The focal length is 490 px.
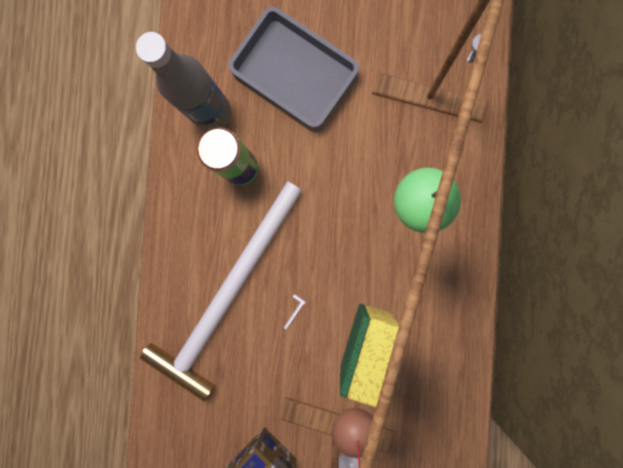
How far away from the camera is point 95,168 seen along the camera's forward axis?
4.481ft

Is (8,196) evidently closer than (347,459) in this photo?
No

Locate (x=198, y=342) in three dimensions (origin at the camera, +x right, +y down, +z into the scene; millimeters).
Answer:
(-159, 152, 692)

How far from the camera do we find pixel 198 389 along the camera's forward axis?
68.8cm

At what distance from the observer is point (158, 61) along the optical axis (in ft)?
1.645

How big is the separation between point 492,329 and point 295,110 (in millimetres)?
417

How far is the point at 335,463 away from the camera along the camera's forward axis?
556mm

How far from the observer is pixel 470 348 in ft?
2.273

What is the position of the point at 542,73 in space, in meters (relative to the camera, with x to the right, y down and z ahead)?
(0.504, -0.349, 1.078)

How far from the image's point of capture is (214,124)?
69.5 centimetres

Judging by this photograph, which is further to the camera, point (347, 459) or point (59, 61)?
point (59, 61)

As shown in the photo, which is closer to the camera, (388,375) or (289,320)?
(388,375)

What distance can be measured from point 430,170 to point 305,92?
354 mm

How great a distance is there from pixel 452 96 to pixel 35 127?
1.191 meters

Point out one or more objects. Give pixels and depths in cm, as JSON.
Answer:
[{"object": "tray", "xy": [294, 69], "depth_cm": 71.9}, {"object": "ball", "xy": [351, 431], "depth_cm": 43.6}, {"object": "bottle", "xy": [185, 83], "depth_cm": 56.2}, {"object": "can", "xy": [227, 156], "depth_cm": 58.7}]

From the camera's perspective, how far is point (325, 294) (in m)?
0.708

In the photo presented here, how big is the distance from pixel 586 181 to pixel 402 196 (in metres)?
0.592

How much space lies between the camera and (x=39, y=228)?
53.93 inches
